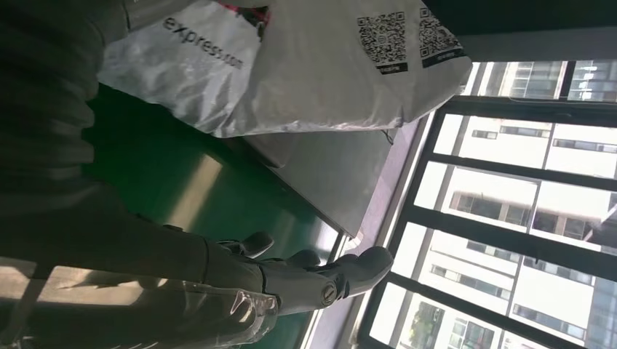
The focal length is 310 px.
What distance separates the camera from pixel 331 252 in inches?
26.82

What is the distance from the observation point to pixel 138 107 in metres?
0.304

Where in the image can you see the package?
(313, 65)
